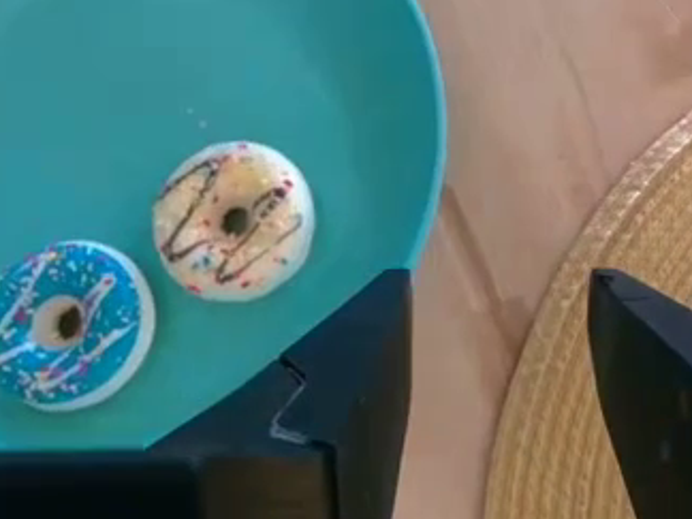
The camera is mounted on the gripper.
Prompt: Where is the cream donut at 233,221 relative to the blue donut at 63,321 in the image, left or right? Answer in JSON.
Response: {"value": "right"}

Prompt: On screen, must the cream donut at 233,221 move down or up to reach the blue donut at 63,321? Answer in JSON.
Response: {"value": "down"}

